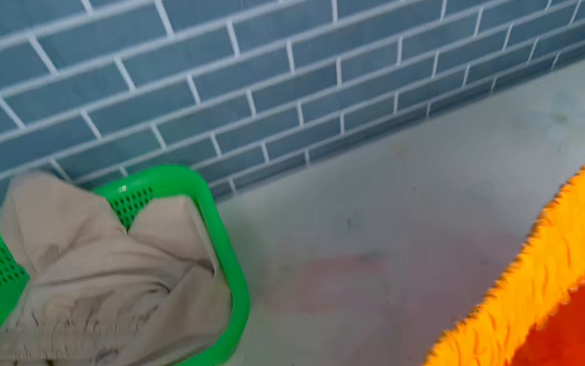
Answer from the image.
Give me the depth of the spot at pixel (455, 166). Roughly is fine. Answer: Approx. 59 cm.
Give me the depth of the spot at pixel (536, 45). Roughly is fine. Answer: Approx. 69 cm.
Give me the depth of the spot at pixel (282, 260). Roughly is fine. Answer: Approx. 53 cm.
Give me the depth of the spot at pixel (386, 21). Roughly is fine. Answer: Approx. 57 cm.
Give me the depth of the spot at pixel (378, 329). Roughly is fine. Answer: Approx. 45 cm.
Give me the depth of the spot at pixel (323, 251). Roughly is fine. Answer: Approx. 53 cm.
